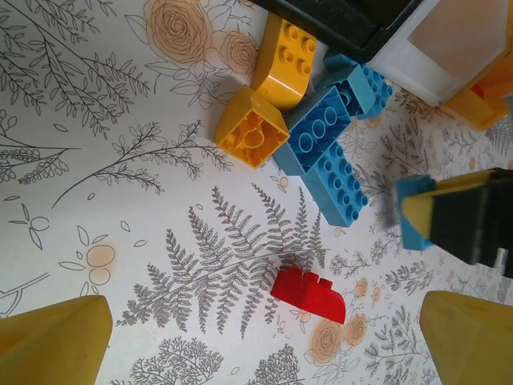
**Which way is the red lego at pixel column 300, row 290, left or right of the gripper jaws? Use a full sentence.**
The lateral correction needed for the red lego at pixel column 300, row 290 is to the right.

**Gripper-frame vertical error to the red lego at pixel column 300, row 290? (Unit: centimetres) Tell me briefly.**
Shift 7.4cm down.

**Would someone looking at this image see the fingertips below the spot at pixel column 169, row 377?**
Nope.

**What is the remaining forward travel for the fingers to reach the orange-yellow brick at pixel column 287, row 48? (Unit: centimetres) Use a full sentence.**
Along the tool axis, the orange-yellow brick at pixel column 287, row 48 sits beyond the tool tip by 14.8cm.

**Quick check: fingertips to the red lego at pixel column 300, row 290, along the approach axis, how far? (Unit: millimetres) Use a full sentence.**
The forward offset of the red lego at pixel column 300, row 290 from the gripper's fingertips along the approach axis is 86mm.

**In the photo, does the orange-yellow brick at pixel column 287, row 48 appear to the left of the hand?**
nope

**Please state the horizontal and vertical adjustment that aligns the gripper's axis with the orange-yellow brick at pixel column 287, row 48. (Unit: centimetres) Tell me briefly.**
It's 1.5cm right and 6.8cm up.

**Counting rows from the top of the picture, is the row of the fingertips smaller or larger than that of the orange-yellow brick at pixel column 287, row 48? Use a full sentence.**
The row number is larger for the fingertips.

